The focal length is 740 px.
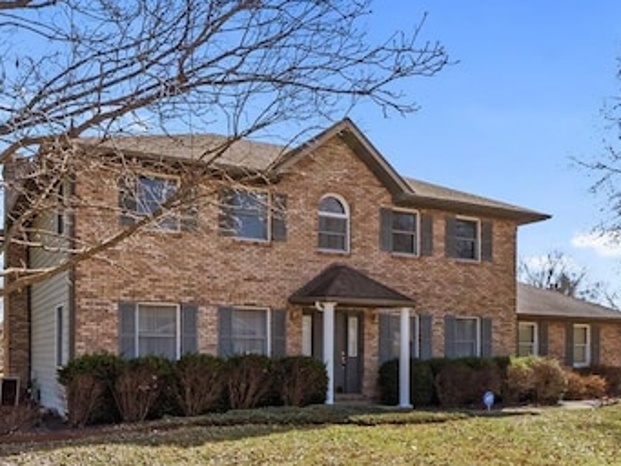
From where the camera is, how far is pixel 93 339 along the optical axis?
1366 centimetres

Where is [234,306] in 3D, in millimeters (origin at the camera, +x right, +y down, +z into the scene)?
(-1632, 1573, 15487)

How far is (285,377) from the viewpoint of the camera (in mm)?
14883

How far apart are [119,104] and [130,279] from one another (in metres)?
8.52

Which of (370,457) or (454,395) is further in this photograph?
(454,395)

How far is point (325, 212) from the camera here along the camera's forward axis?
17269 mm

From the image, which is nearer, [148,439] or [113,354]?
[148,439]

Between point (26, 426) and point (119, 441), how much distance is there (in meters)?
3.82

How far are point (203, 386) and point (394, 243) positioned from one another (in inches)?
269

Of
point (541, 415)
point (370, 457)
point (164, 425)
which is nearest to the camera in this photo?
point (370, 457)

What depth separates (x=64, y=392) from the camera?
13.8 meters

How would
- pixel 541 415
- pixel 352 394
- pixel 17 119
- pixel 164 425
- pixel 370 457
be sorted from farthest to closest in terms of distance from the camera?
pixel 352 394
pixel 541 415
pixel 164 425
pixel 370 457
pixel 17 119

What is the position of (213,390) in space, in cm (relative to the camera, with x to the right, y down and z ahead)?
(-185, 302, 1382)

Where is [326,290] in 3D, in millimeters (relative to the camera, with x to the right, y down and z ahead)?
(339, 1247, 15867)

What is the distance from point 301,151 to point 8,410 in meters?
8.18

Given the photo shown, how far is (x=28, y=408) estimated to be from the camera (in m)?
14.3

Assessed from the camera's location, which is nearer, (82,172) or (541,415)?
(82,172)

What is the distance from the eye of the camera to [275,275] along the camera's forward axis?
1618 cm

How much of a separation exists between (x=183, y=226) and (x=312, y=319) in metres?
3.94

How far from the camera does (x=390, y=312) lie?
59.3 feet

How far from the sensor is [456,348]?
19340mm

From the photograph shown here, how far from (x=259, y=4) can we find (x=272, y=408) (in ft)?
29.2

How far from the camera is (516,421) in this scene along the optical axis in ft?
43.8
